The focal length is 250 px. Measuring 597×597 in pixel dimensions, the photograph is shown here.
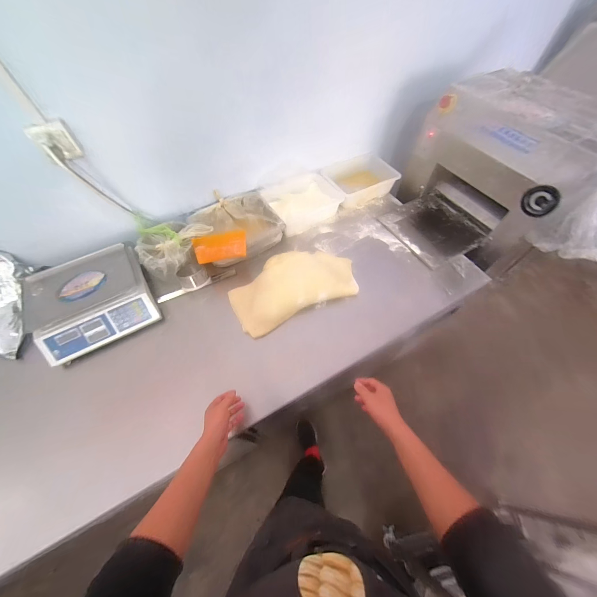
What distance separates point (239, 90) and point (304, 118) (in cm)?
32.7

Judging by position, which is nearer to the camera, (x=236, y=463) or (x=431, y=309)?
(x=431, y=309)

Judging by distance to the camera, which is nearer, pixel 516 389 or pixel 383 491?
pixel 383 491

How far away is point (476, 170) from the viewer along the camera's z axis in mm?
1000

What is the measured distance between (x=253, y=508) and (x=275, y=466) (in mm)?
220

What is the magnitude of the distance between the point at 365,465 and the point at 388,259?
1069mm

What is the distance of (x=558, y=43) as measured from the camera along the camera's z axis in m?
1.416

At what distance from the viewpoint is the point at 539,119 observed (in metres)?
0.842

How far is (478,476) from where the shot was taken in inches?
54.47

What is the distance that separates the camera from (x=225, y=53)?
3.375 ft

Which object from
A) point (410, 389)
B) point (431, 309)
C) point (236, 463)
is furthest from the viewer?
point (410, 389)

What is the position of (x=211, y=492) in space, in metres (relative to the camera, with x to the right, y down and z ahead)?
(-0.457, 1.024, 1.342)

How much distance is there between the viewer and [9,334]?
2.842 feet

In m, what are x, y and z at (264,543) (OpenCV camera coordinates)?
(-0.075, 0.534, 0.555)

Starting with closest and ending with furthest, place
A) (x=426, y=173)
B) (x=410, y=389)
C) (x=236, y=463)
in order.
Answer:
(x=426, y=173) → (x=236, y=463) → (x=410, y=389)

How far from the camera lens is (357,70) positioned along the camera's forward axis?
1418mm

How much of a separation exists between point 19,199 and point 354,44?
1.646 m

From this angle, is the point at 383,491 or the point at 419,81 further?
the point at 419,81

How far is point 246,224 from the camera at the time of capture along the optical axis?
42.64 inches

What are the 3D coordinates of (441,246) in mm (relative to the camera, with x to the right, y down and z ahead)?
(649, -235, 1158)

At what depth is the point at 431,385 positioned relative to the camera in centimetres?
157.7

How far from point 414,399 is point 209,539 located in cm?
133.3

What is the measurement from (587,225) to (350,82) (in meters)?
1.361
